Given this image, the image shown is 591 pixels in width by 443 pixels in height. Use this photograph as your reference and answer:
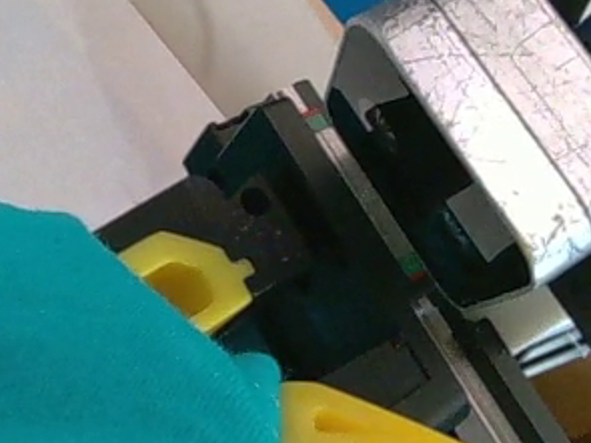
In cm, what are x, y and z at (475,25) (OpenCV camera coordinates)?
(2.2, -2.4, 9.6)

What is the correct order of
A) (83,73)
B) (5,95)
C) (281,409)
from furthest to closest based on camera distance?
1. (83,73)
2. (5,95)
3. (281,409)

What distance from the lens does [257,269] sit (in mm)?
147

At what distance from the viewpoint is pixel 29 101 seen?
545 millimetres

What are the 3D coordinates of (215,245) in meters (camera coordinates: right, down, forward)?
(-0.015, 0.004, 0.144)

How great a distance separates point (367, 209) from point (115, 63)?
1.735 feet

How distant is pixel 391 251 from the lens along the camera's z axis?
0.16 metres

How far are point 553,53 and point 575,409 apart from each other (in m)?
1.16

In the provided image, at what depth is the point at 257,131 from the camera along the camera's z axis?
0.16 m

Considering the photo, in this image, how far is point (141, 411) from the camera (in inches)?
3.08

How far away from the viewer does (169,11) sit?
754mm

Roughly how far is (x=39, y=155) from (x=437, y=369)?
0.44 m

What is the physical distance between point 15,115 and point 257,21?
0.949 ft

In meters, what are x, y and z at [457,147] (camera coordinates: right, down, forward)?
(0.019, -0.009, 0.094)

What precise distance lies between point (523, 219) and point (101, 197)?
1.627 ft

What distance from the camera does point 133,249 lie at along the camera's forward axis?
0.14 m

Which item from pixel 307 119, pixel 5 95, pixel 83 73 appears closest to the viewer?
pixel 307 119

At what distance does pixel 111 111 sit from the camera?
2.010 feet

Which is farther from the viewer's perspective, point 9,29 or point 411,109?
point 9,29

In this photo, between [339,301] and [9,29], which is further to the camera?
[9,29]

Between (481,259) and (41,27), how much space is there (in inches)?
21.23

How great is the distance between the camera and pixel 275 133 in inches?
6.08
